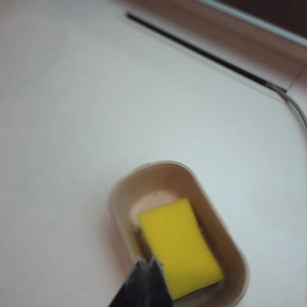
### How far back from the lens is the box seen at (117, 217)? A rough figure will do.
346 millimetres

### is the camera less than 100 millimetres away from the sponge seen at (178, 249)
Yes or no?
no

### Check: the spot at pixel (198, 244) nearer than 200 millimetres to camera? Yes or no?
no

### Give me the range from the camera to the spot at pixel (262, 12). A rough figure will do.
517 millimetres

### What's the depth to the spot at pixel (231, 11)? A rough figure will do.
549 millimetres

### Could you estimate how far the spot at pixel (59, 199) is from the camera? A rough figure will do.
420 millimetres

### Let me check the distance from the spot at pixel (184, 256) to the sponge seen at (178, 249). A rough figure will do.
10 millimetres

